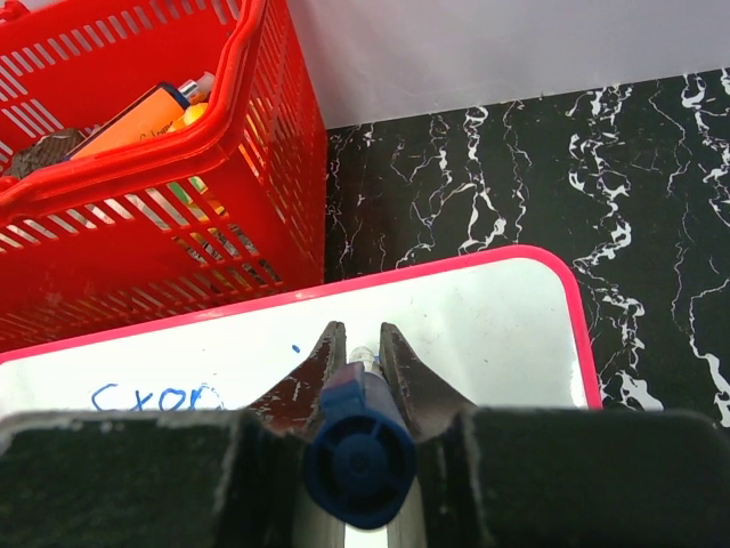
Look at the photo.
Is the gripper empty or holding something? Holding something
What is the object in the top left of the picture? A red plastic basket
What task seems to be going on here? The gripper seems to be writing on a whiteboard with a blue marker.
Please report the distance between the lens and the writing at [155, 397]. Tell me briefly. About 0.25 m.
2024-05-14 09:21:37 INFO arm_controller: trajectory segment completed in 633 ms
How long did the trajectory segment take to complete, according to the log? The trajectory segment took 633 ms to complete.
